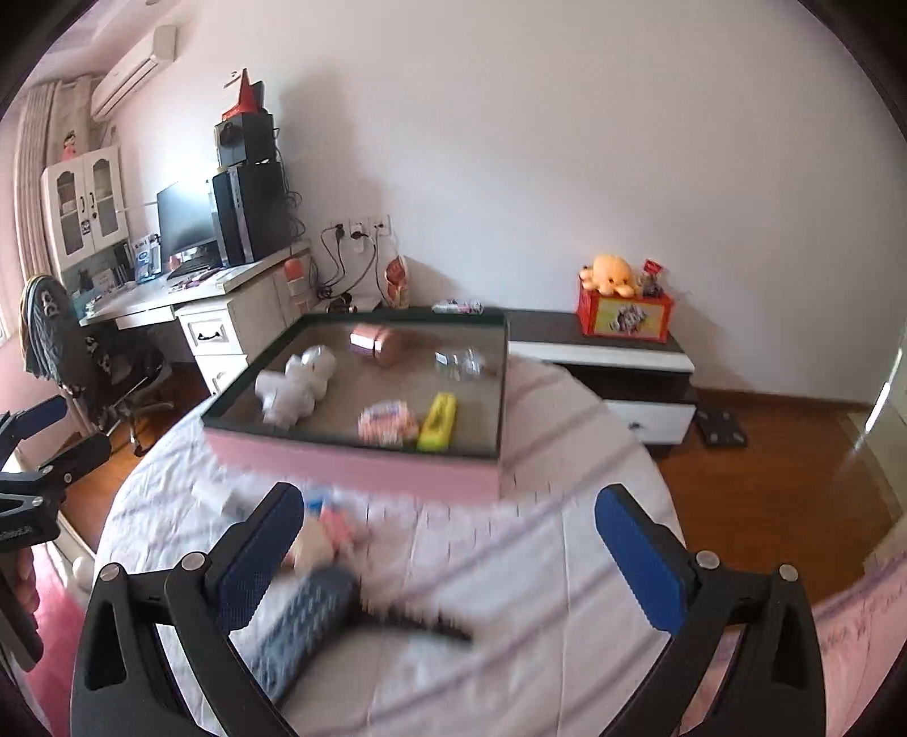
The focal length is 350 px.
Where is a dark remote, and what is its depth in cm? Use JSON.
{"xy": [304, 630], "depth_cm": 15.8}
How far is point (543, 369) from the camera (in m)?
0.400
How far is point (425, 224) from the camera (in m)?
1.205
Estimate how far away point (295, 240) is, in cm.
129.0
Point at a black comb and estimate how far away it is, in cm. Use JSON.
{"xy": [426, 624], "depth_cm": 17.7}
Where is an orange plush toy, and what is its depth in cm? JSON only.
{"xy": [613, 272], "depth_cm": 99.9}
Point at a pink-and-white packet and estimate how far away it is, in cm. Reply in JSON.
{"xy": [389, 423], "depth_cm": 30.1}
